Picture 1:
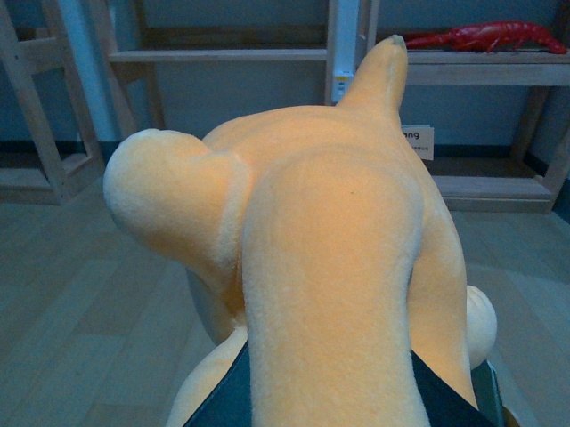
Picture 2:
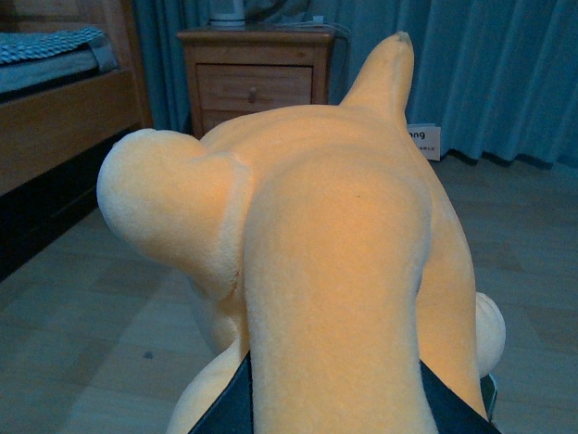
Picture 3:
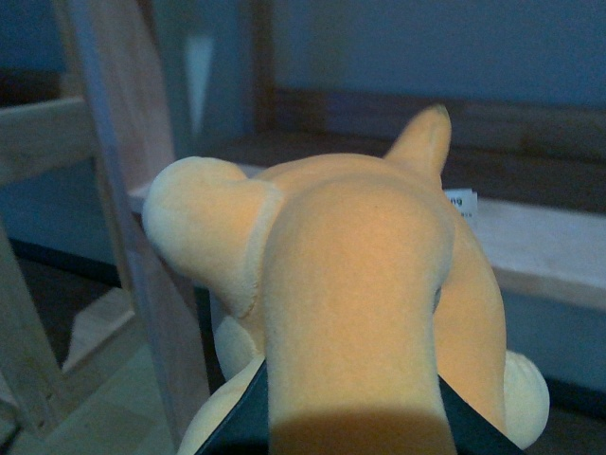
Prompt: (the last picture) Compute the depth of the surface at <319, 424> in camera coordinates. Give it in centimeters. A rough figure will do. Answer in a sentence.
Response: Its depth is about 6 centimeters.

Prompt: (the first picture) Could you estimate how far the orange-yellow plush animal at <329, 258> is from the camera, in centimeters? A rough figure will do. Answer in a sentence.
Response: I'd say 6 centimeters.

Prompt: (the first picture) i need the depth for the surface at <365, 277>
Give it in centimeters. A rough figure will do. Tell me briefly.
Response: 6 centimeters or so.

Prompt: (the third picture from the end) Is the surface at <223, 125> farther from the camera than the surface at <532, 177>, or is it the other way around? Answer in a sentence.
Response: The surface at <532, 177>, it's more distant.

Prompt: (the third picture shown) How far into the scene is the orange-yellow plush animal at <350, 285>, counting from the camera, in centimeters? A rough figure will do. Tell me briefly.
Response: Depth: 7 centimeters.

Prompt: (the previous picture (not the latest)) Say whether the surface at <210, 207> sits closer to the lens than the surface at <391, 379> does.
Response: no

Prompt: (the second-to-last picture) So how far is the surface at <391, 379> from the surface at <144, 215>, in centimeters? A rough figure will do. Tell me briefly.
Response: Looks like 7 centimeters.

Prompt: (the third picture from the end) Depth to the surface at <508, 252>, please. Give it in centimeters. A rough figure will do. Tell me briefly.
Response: Around 97 centimeters.

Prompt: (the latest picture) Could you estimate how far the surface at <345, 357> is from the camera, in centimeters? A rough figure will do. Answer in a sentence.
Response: That's 6 centimeters.

